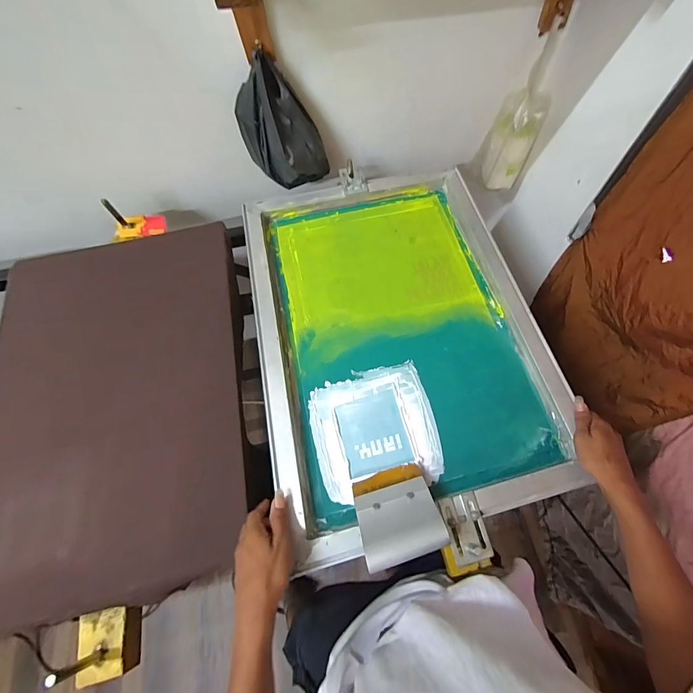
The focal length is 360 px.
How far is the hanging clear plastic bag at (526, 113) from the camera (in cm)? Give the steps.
Edges: (563, 19), (489, 190)
Actual size ≈ 42.8 cm
Apparent size = √((563 − 489)² + (190 − 19)²) = 186 px
Distance from the camera = focal length × actual size ÷ apparent size = 360 × 42.8 ÷ 186 = 82.8 cm
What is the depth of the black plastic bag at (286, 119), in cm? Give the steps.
Edges: (253, 54), (328, 174)
Actual size ≈ 26.9 cm
Apparent size = √((328 − 253)² + (174 − 54)²) = 142 px
Distance from the camera = focal length × actual size ÷ apparent size = 360 × 26.9 ÷ 142 = 68.2 cm
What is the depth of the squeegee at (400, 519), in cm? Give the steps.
Edges: (377, 473), (411, 560)
Actual size ≈ 12.2 cm
Apparent size = √((411 − 377)² + (560 − 473)²) = 93 px
Distance from the camera = focal length × actual size ÷ apparent size = 360 × 12.2 ÷ 93 = 47.2 cm
